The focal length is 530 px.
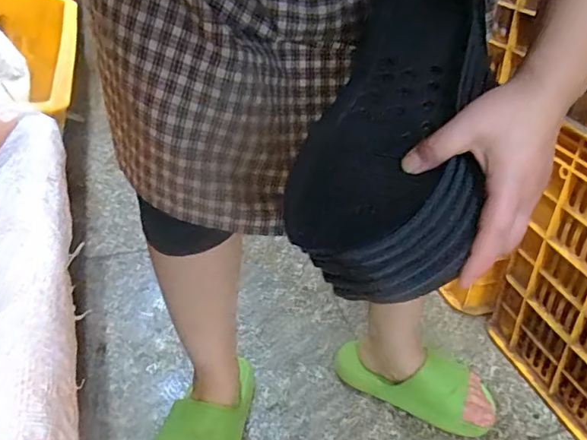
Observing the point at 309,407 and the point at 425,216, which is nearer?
the point at 425,216

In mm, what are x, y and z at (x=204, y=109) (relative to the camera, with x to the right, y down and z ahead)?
(-78, -96, 463)

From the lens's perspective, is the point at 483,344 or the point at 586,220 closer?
the point at 586,220

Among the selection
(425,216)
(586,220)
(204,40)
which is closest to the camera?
(425,216)

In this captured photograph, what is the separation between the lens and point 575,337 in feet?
2.37

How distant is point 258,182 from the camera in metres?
0.52

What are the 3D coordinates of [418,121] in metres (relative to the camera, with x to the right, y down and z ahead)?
(0.091, -0.072, 0.379)

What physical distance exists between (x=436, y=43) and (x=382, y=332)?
0.47 m

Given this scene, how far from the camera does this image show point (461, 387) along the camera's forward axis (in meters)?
0.77

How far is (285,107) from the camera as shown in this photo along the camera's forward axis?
0.53 meters

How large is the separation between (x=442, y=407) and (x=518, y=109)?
0.55 m

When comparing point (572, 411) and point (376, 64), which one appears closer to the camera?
point (376, 64)

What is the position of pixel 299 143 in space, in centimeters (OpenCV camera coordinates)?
(0.6, -8.0, 54.6)

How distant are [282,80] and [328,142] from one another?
176 mm

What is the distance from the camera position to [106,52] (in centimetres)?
48.4

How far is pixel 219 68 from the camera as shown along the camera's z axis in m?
0.45

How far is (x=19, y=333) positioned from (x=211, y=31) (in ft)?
0.96

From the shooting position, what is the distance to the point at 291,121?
21.23 inches

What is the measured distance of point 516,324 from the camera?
0.84m

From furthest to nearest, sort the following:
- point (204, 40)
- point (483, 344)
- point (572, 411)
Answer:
point (483, 344)
point (572, 411)
point (204, 40)

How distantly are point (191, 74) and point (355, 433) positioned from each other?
549mm

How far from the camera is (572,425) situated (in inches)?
30.37

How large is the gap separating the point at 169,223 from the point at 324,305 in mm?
449
